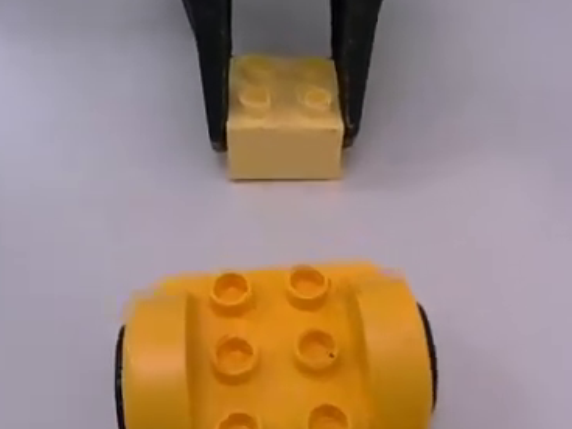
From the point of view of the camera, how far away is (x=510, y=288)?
6.21 inches

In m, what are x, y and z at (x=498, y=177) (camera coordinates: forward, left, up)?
(0.187, -0.065, 0.011)

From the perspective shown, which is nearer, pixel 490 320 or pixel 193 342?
pixel 193 342

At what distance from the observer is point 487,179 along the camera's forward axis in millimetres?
186

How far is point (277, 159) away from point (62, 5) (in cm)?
13.8

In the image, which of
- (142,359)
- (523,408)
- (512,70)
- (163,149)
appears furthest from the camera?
(512,70)

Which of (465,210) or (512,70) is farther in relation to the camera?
(512,70)

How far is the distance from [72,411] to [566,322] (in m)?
0.122

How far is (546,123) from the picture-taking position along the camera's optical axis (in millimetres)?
204

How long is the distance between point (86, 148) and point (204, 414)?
115 mm

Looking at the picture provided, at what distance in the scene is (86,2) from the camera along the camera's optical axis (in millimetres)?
262

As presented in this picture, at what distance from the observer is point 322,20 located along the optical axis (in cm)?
25.0

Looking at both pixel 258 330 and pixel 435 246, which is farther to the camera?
pixel 435 246

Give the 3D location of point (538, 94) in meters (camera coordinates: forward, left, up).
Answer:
(0.216, -0.089, 0.042)

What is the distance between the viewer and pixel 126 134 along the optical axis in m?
0.203

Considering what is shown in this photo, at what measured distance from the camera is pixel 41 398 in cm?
13.8

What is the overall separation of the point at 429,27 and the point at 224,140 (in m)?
0.112

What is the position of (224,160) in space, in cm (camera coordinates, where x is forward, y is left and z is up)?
(19.3, 1.9, 1.6)

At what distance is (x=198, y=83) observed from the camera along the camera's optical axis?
222 mm

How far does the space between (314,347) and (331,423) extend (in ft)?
0.056

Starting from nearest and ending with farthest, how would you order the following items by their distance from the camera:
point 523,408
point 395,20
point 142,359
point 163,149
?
point 142,359, point 523,408, point 163,149, point 395,20

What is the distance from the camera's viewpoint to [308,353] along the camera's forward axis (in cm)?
12.0

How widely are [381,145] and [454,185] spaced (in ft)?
0.090
